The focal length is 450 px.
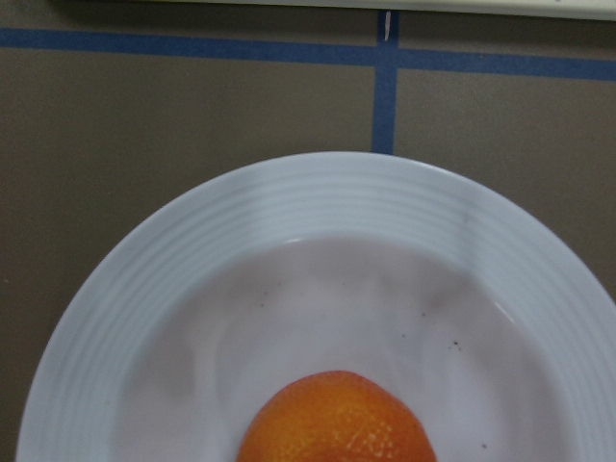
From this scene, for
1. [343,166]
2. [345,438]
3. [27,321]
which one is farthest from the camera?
[27,321]

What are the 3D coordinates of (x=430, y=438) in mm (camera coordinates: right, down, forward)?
(47, 78, 171)

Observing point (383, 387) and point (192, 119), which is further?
point (192, 119)

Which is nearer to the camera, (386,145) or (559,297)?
(559,297)

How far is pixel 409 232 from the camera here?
165mm

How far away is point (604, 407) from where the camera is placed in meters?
0.151

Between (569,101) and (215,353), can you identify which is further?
(569,101)

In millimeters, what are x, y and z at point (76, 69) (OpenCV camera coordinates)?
(-109, -77, 210)

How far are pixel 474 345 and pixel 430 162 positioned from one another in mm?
80

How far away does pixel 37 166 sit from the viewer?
0.203 m

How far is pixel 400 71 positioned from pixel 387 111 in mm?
20

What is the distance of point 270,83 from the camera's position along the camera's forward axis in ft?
0.677

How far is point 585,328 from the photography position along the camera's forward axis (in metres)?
0.154

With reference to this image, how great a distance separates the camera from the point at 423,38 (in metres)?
0.208

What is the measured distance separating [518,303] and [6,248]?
0.697 feet

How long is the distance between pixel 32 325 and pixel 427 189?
17.4 centimetres

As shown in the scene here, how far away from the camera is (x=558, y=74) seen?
0.668 ft

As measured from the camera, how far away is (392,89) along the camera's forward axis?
0.204 metres

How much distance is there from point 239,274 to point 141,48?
0.123m

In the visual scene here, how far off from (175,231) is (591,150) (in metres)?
0.181

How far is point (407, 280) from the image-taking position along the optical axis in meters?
0.171

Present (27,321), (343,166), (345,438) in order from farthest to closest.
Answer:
(27,321) → (343,166) → (345,438)

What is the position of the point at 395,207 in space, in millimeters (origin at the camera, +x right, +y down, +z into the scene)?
(32, -10, 164)
